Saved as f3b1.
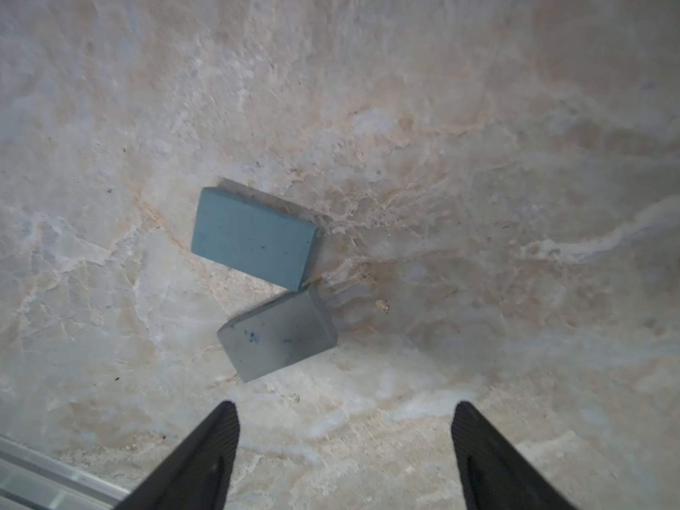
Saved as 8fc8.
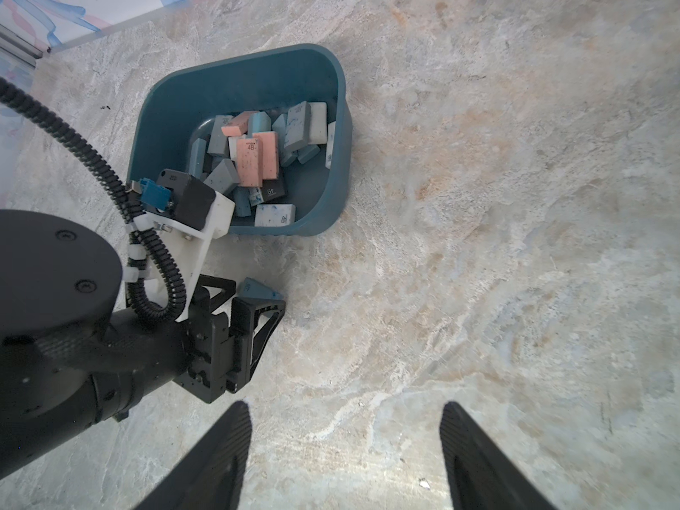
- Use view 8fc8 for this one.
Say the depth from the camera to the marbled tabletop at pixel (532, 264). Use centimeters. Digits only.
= 22.9
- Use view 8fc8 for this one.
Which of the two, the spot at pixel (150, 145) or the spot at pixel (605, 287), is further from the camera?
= spot at pixel (150, 145)
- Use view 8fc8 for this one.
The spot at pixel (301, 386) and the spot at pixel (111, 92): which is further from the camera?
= spot at pixel (111, 92)
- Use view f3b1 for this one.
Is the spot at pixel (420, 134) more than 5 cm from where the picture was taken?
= Yes
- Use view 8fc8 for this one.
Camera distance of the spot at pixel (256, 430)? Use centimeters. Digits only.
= 29.2
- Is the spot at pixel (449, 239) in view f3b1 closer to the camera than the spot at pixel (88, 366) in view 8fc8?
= Yes
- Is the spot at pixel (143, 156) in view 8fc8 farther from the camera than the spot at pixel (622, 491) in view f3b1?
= Yes
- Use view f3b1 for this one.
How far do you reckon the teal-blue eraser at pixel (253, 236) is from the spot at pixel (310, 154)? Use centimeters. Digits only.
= 3.5
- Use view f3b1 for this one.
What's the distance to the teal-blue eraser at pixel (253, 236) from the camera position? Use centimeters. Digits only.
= 10.8
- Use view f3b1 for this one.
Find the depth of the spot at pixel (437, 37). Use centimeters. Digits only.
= 9.3
